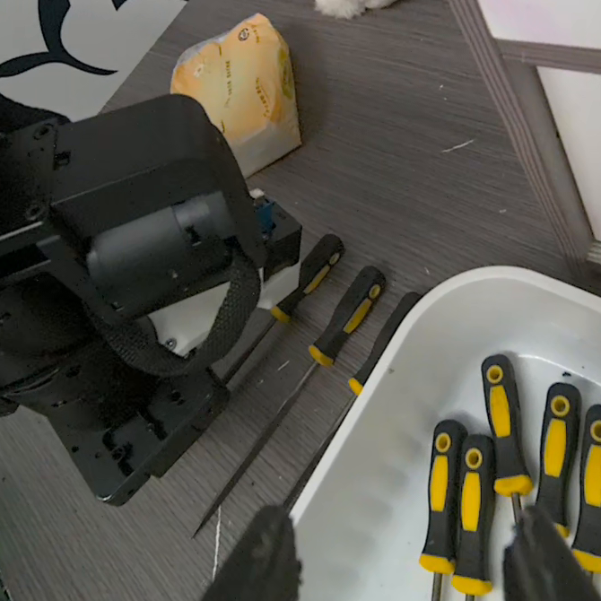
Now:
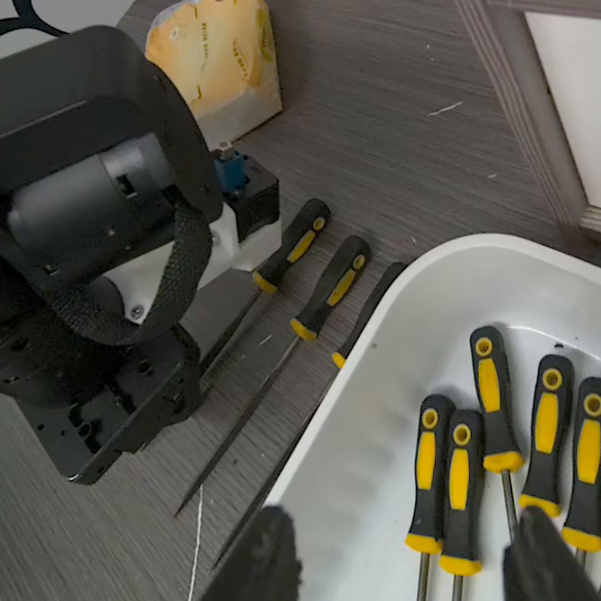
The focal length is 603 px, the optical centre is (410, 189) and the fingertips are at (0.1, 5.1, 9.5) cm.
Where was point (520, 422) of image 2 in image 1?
[530, 447]
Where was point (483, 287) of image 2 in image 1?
[494, 317]
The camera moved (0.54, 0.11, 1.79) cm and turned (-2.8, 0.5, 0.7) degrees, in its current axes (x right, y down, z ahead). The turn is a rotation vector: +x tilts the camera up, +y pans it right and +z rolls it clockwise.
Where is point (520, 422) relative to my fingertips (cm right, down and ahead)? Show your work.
In image 1: (530, 447)
Lens distortion: small, but non-square pixels can throw off triangulation
Depth by eye ≈ 27.1 cm
Right of the camera ≈ 5.0 cm
Down from the camera ≈ 9.8 cm
Offset = (right, down, depth) - fingertips = (5.0, 9.8, 27.1) - (0.1, 5.1, 9.5) = (4.9, 4.7, 17.6) cm
Between the fingers? no
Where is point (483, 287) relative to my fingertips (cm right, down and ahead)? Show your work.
In image 1: (494, 317)
Lens distortion: small
With the camera's turn undone = (494, 317) rotated by (2.8, -0.5, -0.7) degrees = (489, 285)
Parallax in x = 489 - 483 = 6 px, too small to triangulate
Depth by eye ≈ 27.1 cm
Right of the camera ≈ 3.3 cm
Down from the camera ≈ 4.1 cm
Offset = (right, down, depth) - fingertips = (3.3, 4.1, 27.1) - (0.1, 5.1, 9.5) = (3.2, -1.0, 17.6) cm
Between the fingers? no
